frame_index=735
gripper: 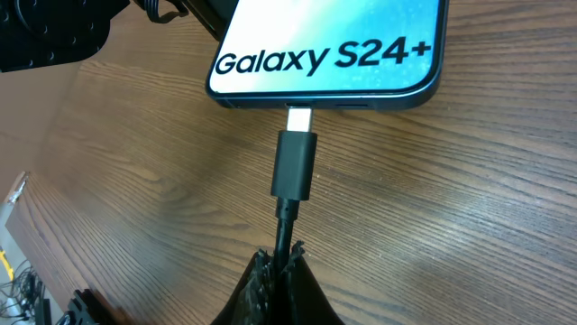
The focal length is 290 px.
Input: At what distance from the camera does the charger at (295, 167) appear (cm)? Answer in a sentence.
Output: Along the camera's viewing axis, the charger at (295, 167) is 8.9 cm out.
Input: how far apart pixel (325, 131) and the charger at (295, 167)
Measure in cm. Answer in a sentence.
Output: A string stretched from pixel (325, 131) to the charger at (295, 167) would measure 23.9 cm.
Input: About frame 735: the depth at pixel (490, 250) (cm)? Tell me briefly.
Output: The camera's distance to pixel (490, 250) comes out to 22.3 cm.
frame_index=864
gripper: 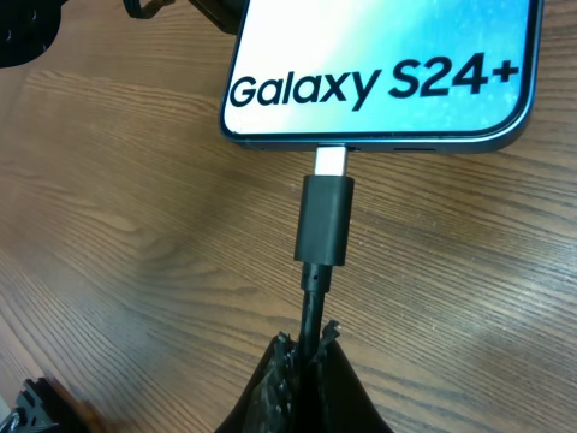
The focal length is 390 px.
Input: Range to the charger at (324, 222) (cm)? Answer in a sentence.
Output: The charger at (324, 222) has a depth from the camera of 8.9 cm.
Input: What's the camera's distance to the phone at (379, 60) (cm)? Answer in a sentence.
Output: Measured from the camera, the phone at (379, 60) is 8.5 cm away.
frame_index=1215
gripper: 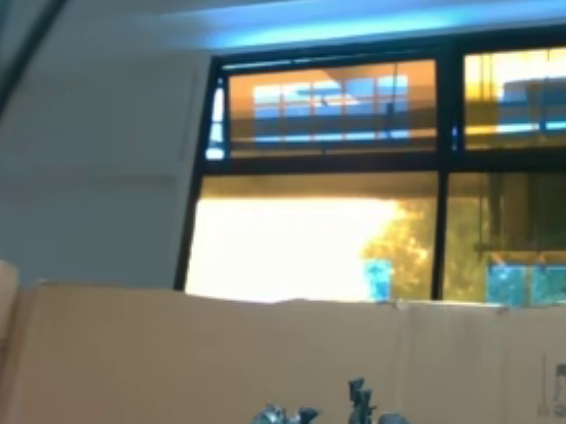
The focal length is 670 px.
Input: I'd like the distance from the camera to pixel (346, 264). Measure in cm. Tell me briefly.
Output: The camera's distance to pixel (346, 264) comes out to 274.9 cm.
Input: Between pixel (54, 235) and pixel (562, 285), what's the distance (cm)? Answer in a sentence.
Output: Taking depth into account, pixel (54, 235) and pixel (562, 285) are 222.2 cm apart.
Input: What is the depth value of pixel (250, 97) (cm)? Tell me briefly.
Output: The camera's distance to pixel (250, 97) comes out to 314.5 cm.
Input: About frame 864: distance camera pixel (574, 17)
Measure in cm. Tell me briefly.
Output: In camera coordinates, pixel (574, 17) has a depth of 25.0 cm.
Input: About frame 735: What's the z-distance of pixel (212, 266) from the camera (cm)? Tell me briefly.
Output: From the lens, pixel (212, 266) is about 34.9 cm away.
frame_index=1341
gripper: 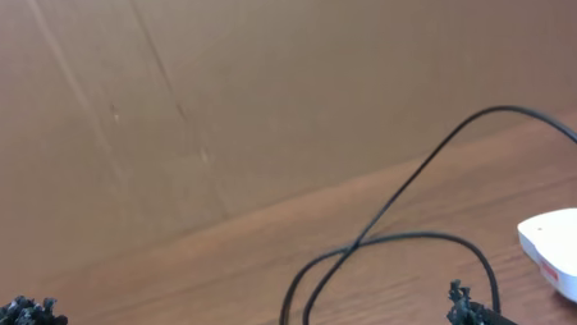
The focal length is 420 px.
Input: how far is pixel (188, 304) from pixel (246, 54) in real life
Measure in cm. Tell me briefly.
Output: The Euclidean distance from pixel (246, 54) to pixel (188, 304) measures 34.2 cm.
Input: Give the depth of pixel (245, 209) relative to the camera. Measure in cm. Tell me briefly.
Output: The depth of pixel (245, 209) is 66.1 cm.
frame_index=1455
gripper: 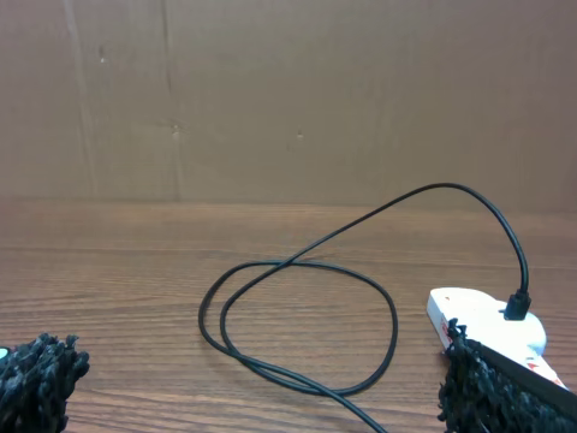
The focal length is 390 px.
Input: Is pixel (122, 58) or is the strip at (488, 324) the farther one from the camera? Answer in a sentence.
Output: Between pixel (122, 58) and the strip at (488, 324), the greater distance from the camera belongs to pixel (122, 58).
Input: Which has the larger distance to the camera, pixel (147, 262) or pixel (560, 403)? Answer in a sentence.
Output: Between pixel (147, 262) and pixel (560, 403), the greater distance from the camera belongs to pixel (147, 262).
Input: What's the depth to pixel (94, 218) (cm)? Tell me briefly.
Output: Pixel (94, 218) has a depth from the camera of 57.5 cm.
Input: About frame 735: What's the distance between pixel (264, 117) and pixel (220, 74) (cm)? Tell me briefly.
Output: Going straight from pixel (264, 117) to pixel (220, 74) covers 27.0 cm.
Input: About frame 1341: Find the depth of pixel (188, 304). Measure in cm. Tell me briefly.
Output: The camera sees pixel (188, 304) at a depth of 48.4 cm.
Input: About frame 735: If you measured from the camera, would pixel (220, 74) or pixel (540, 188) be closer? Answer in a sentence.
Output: Of pixel (220, 74) and pixel (540, 188), the one in front from the camera's view is pixel (220, 74).
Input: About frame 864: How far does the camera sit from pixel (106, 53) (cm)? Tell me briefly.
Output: Pixel (106, 53) appears at a camera distance of 59.0 cm.
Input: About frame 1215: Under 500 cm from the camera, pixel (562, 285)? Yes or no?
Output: yes
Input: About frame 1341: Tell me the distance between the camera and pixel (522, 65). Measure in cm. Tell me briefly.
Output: Pixel (522, 65) has a depth from the camera of 58.3 cm.
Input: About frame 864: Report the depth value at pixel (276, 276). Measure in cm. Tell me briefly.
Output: The depth of pixel (276, 276) is 33.0 cm.
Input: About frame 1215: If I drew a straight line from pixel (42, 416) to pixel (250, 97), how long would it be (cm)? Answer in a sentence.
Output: In the real scene, pixel (42, 416) and pixel (250, 97) are separated by 217.8 cm, point to point.
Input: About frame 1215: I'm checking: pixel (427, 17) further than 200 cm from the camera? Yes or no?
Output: yes
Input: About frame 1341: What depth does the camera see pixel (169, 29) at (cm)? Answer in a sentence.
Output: Judging by eye, pixel (169, 29) is 57.1 cm from the camera.
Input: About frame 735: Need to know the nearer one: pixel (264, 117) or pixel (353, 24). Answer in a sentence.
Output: Between pixel (353, 24) and pixel (264, 117), the nearer to the camera turns out to be pixel (353, 24).
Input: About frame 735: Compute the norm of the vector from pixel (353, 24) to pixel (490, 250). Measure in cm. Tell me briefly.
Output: The straight-line distance between pixel (353, 24) and pixel (490, 250) is 22.2 cm.
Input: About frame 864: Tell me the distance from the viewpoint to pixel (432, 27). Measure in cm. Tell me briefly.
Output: The camera is separated from pixel (432, 27) by 8.0 cm.
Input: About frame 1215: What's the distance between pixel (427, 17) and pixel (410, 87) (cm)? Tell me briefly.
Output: Pixel (427, 17) and pixel (410, 87) sit about 31.1 cm from each other.
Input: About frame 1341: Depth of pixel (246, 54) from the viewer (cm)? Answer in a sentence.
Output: From where the picture was taken, pixel (246, 54) is about 58.2 cm away.
